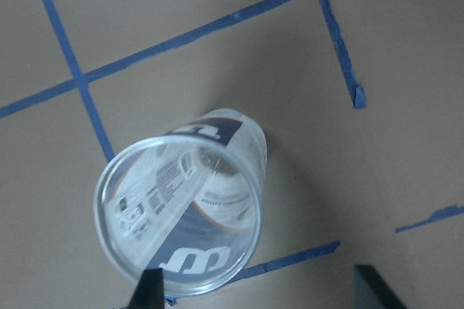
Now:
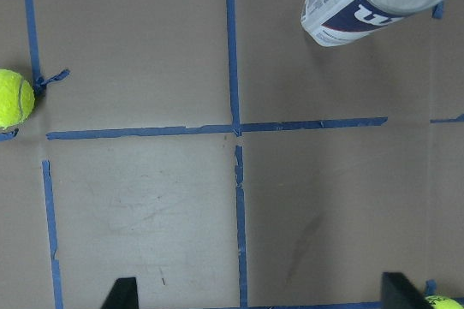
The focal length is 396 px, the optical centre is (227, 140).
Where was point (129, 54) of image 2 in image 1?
[30, 249]
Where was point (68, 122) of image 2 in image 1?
out of view
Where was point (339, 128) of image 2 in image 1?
[285, 268]
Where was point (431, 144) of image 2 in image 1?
[406, 257]
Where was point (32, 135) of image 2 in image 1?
out of view
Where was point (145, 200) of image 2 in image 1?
out of view
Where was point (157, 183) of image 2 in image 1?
out of view
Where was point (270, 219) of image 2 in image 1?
out of view
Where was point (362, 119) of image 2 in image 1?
[309, 251]
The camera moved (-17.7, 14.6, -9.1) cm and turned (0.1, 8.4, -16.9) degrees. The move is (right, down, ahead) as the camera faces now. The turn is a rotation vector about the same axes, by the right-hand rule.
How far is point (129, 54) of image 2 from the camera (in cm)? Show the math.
In image 1: (30, 249)
Lens distortion: small
Corrected for the turn = (30, 249) rotated by (-0.1, -8.4, 16.9) degrees = (-75, 183)
Parallax in x = -75 − 129 = -204 px
Pixels from centre = -75 − 227 = -302 px
Depth = (focal length × move right − pixels from centre × move ahead) ÷ parallax = (396 × (-17.7) − (-302) × (-9.1)) ÷ (-204) = (-7009.2 − 2748.2) ÷ (-204) = -9757.4 ÷ (-204) = 47.8 cm
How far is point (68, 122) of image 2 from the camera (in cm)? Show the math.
In image 1: out of view, so can't triangulate
Depth ≈ 48.9 cm
